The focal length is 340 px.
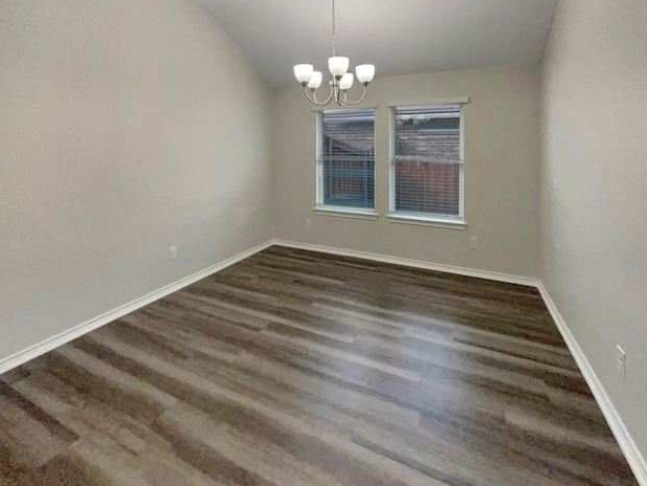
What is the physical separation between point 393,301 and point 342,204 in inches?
76.6

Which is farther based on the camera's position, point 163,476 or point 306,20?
point 306,20

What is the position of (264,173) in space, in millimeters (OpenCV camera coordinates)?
(-843, -996, 4865)

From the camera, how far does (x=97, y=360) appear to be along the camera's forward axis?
7.68 feet

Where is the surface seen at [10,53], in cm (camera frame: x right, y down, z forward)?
(-193, -117, 211)

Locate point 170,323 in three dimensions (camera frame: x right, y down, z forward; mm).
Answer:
(-1287, 671, 2870)

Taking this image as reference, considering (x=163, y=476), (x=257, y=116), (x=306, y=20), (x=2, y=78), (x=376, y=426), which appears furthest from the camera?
(x=257, y=116)

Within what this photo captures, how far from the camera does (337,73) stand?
226 centimetres

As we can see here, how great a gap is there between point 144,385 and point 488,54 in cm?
414

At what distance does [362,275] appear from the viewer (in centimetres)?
399

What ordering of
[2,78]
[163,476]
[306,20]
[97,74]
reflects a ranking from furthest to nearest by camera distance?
[306,20] > [97,74] > [2,78] > [163,476]

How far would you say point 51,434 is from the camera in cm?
172

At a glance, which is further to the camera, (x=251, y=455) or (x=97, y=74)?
(x=97, y=74)

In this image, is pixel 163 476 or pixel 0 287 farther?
pixel 0 287

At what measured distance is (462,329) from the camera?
2.76 metres

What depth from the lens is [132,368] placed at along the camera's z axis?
2263 mm

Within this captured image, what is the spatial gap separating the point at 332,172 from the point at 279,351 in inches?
119

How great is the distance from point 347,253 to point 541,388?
2.99 m

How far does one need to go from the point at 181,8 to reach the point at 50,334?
3082 mm

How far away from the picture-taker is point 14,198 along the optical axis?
7.23 feet

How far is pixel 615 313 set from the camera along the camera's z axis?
173cm

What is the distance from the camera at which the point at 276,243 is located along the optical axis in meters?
5.27

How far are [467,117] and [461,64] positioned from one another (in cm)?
56
